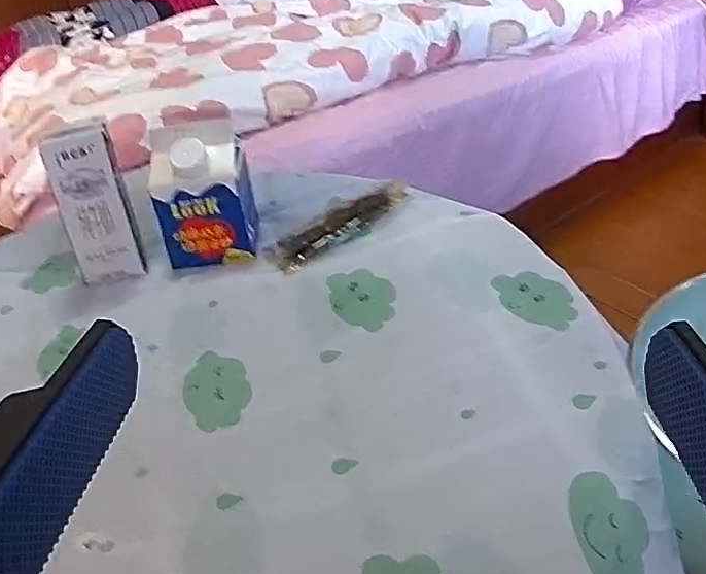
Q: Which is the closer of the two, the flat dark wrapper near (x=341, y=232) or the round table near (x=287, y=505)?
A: round table
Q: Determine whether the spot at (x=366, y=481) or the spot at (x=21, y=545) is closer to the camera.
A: spot at (x=21, y=545)
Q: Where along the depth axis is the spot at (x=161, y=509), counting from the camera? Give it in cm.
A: 31.6
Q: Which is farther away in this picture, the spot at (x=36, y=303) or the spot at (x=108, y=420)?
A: spot at (x=36, y=303)
